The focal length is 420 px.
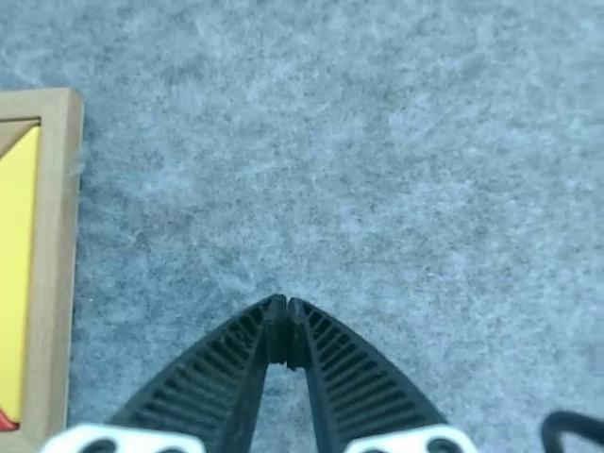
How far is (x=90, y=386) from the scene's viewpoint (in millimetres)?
139

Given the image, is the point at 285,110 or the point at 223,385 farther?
the point at 285,110

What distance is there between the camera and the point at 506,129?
0.461 ft

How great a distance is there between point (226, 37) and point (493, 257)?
4.67 inches

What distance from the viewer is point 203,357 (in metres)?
0.099

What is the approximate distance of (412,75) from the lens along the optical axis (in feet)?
0.479

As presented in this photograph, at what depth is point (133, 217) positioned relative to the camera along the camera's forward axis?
5.75 inches

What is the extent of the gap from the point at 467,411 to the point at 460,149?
0.270ft

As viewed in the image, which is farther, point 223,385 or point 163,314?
point 163,314

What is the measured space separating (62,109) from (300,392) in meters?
0.123

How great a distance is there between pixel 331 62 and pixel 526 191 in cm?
7.8

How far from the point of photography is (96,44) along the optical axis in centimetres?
15.8

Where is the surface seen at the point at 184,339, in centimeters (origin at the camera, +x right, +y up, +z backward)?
(-4.2, -3.7, -13.9)

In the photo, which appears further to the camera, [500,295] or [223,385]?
[500,295]

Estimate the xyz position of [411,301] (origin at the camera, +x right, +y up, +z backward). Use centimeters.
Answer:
(3.1, -2.4, -13.5)

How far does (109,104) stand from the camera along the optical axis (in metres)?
0.153

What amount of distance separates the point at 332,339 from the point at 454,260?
0.173 ft

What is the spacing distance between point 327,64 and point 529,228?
0.284 feet

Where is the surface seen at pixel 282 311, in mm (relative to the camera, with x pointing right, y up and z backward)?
(-9, -24, -119)

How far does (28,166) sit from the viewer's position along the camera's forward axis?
142 millimetres

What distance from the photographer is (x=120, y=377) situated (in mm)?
139
